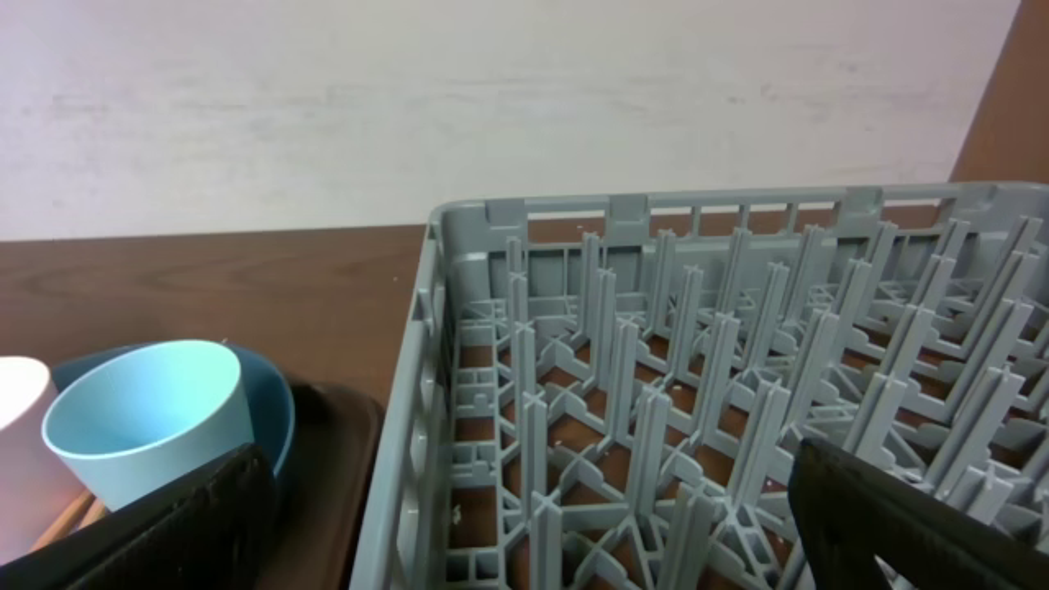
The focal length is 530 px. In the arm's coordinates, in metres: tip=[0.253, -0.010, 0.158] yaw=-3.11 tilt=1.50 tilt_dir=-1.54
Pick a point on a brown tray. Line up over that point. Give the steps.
Brown tray: pixel (307, 562)
Where the gripper would land: below the picture
Offset right in the picture ≈ -0.111 m
Offset up in the picture ≈ 0.095 m
Picture right, in the arm's axes = (cos(yaw), sin(yaw)) = (cos(-3.11), sin(-3.11)) = (-1.000, -0.032)
Picture up, in the arm's axes = (-sin(yaw), cos(yaw)) = (0.032, -1.000)
Move = offset right * picture right + offset up * picture up = -0.111 * (-1.000, -0.032) + 0.095 * (0.032, -1.000) = (0.114, -0.091) m
Target = tip + move = (0.253, -0.010) + (0.114, -0.091) = (0.367, -0.101) m
Distance to move = sqrt(0.114^2 + (-0.091)^2) = 0.146 m
Lined up already (within 0.02 m)? 0.146 >= 0.02, so no
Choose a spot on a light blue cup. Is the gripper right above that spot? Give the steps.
Light blue cup: pixel (151, 415)
Where the gripper would land: below the picture
Offset right in the picture ≈ -0.193 m
Offset up in the picture ≈ 0.137 m
Picture right, in the arm's axes = (cos(yaw), sin(yaw)) = (cos(-3.11), sin(-3.11)) = (-1.000, -0.032)
Picture up, in the arm's axes = (-sin(yaw), cos(yaw)) = (0.032, -1.000)
Move = offset right * picture right + offset up * picture up = -0.193 * (-1.000, -0.032) + 0.137 * (0.032, -1.000) = (0.197, -0.131) m
Target = tip + move = (0.253, -0.010) + (0.197, -0.131) = (0.450, -0.141) m
Distance to move = sqrt(0.197^2 + (-0.131)^2) = 0.237 m
Lined up (within 0.02 m)? 0.237 >= 0.02, so no
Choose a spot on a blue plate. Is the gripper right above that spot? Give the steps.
Blue plate: pixel (271, 403)
Where the gripper would land: below the picture
Offset right in the picture ≈ -0.147 m
Offset up in the picture ≈ 0.165 m
Picture right, in the arm's axes = (cos(yaw), sin(yaw)) = (cos(-3.11), sin(-3.11)) = (-1.000, -0.032)
Picture up, in the arm's axes = (-sin(yaw), cos(yaw)) = (0.032, -1.000)
Move = offset right * picture right + offset up * picture up = -0.147 * (-1.000, -0.032) + 0.165 * (0.032, -1.000) = (0.152, -0.160) m
Target = tip + move = (0.253, -0.010) + (0.152, -0.160) = (0.405, -0.170) m
Distance to move = sqrt(0.152^2 + (-0.160)^2) = 0.221 m
Lined up (within 0.02 m)? 0.221 >= 0.02, so no
